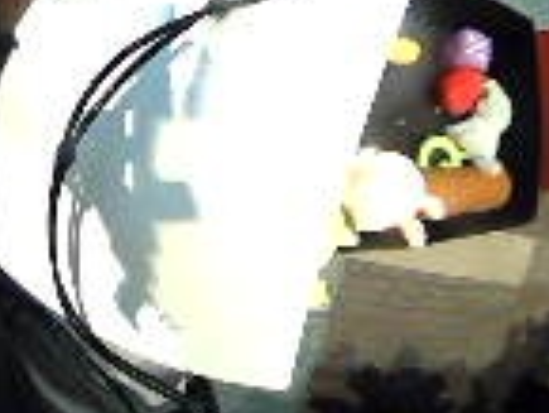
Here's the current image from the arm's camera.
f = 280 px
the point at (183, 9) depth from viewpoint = 6.2 in
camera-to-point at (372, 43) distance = 6.1 in
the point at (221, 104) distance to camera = 6.8 in
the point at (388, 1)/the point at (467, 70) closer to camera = The point at (388, 1)
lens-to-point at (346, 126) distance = 6.6 in
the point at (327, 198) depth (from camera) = 7.1 in
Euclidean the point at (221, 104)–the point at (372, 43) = 4.0 in
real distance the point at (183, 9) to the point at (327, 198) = 5.8 in
